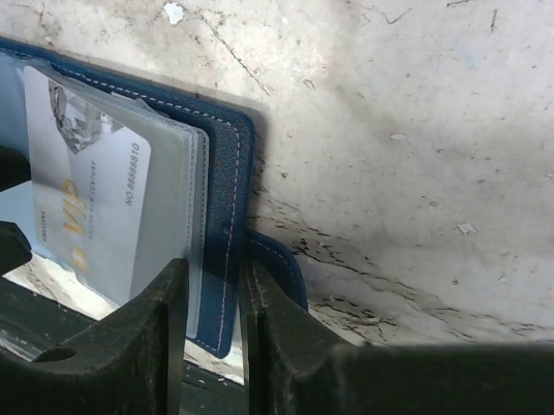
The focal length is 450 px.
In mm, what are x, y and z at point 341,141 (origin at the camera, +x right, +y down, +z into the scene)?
(16, -17, 116)

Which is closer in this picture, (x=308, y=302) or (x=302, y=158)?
(x=302, y=158)

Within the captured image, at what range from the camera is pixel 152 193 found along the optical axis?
140 mm

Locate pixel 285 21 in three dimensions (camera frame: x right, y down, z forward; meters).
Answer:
(0.002, -0.044, 0.106)

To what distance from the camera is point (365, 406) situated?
3.2 centimetres

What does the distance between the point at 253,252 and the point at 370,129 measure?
56mm

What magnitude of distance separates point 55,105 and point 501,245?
0.13m

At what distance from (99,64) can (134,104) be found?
0.02 metres

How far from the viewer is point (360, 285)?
13.8 centimetres

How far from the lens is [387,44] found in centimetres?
10.0

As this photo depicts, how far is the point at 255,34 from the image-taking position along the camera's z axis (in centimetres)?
11.1

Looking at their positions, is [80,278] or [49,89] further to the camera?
[80,278]

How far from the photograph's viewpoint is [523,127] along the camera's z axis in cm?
9.8

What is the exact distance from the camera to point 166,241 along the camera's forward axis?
148 millimetres

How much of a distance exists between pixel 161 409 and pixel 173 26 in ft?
0.31

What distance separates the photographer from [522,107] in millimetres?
96

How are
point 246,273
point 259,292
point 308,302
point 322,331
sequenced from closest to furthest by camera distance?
1. point 322,331
2. point 259,292
3. point 246,273
4. point 308,302

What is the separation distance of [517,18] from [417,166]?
0.120 feet

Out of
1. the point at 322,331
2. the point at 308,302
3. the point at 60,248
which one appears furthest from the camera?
the point at 60,248

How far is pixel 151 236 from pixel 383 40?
95 mm

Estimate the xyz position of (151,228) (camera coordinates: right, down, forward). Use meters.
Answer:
(-0.043, 0.007, 0.148)

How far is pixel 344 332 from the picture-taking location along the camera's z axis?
0.497 feet

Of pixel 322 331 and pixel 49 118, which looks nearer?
pixel 322 331
